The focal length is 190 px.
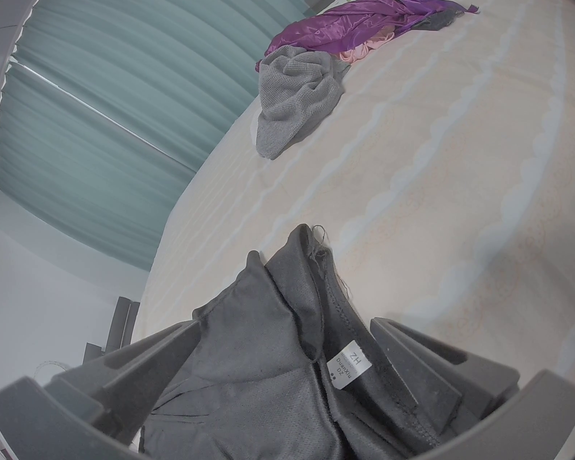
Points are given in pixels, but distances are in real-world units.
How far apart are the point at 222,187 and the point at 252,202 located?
0.224 metres

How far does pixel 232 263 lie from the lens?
0.257 metres

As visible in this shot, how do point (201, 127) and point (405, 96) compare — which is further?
point (201, 127)

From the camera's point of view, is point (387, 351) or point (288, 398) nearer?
point (387, 351)

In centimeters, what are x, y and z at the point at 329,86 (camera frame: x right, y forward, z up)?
(6.6, 23.8, 21.6)

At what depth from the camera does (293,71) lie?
23.5 centimetres

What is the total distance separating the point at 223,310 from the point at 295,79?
340 millimetres

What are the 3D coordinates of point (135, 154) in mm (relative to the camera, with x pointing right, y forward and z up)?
(-1295, 1250, 653)

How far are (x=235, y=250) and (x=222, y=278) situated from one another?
0.149 ft

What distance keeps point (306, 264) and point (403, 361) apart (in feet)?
0.327

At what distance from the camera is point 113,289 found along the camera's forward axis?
178.2cm

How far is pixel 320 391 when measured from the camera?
0.094m

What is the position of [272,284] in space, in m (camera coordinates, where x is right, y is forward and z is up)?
(-0.013, 0.165, -0.049)

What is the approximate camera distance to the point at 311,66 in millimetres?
225

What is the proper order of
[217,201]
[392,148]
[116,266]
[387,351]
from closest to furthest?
[387,351] → [392,148] → [217,201] → [116,266]

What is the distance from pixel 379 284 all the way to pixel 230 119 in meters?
1.569

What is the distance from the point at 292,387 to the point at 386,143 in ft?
0.705

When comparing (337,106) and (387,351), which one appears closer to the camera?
(387,351)

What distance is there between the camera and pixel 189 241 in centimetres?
48.2

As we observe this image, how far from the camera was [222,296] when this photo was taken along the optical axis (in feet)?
0.723

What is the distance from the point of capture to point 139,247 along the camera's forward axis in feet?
6.300

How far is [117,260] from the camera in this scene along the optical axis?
6.454ft

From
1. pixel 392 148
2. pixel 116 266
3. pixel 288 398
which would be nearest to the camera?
pixel 288 398
